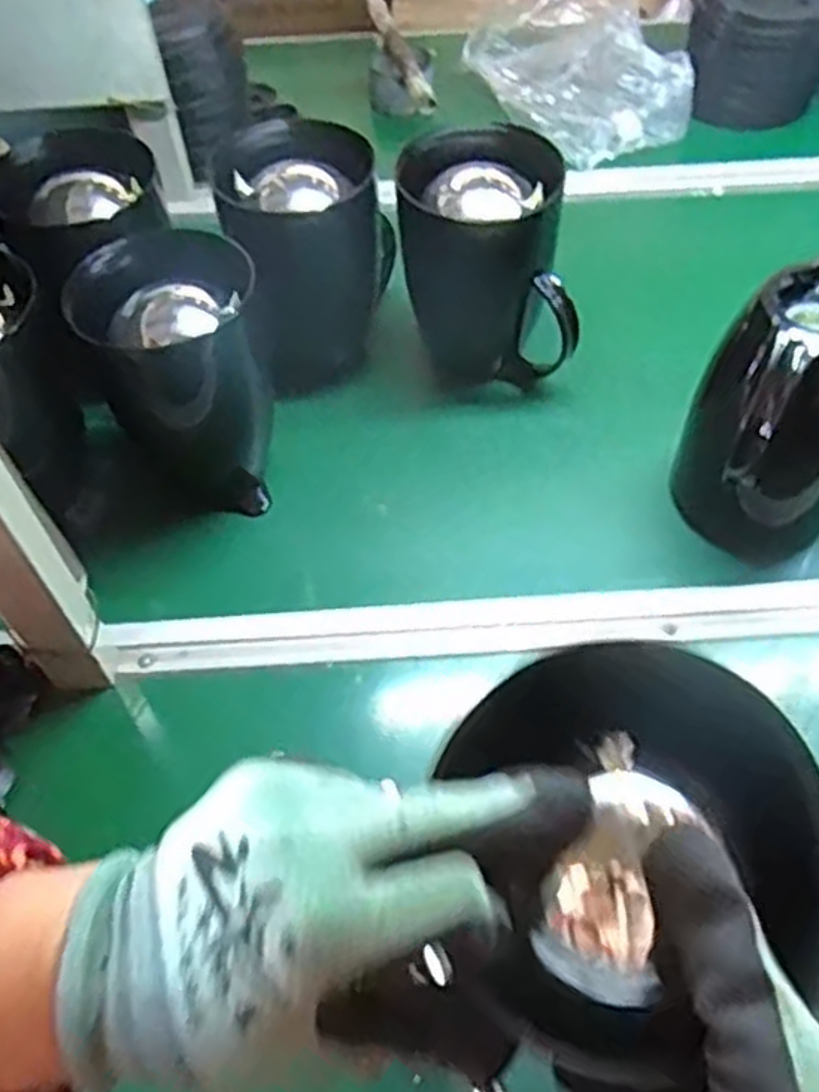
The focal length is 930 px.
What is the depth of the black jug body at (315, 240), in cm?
79.0
